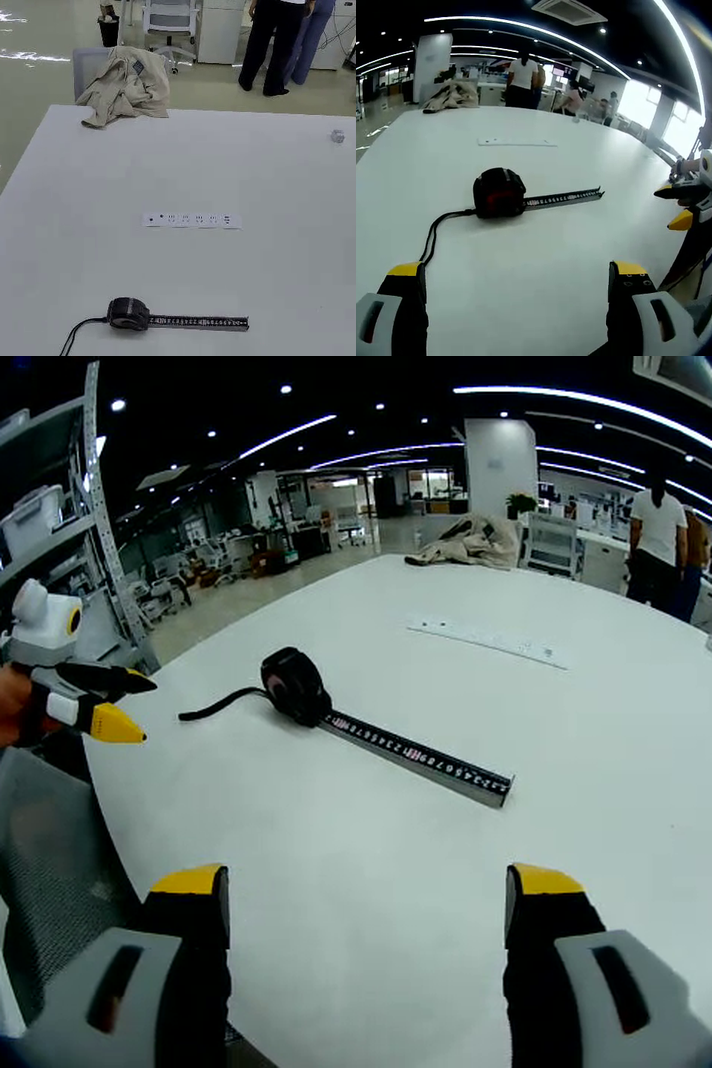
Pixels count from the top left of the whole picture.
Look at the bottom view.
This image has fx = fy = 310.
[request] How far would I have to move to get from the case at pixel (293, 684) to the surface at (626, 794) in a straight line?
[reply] Around 39.3 cm
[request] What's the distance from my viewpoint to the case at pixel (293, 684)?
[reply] Around 35.2 cm
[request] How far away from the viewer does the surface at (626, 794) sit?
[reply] Around 23.0 cm
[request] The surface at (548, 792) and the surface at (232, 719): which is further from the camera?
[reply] The surface at (232, 719)
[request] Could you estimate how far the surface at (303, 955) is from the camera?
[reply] Around 18.2 cm
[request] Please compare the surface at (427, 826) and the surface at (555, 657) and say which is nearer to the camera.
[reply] The surface at (427, 826)
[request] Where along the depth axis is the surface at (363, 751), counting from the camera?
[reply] Around 34.0 cm
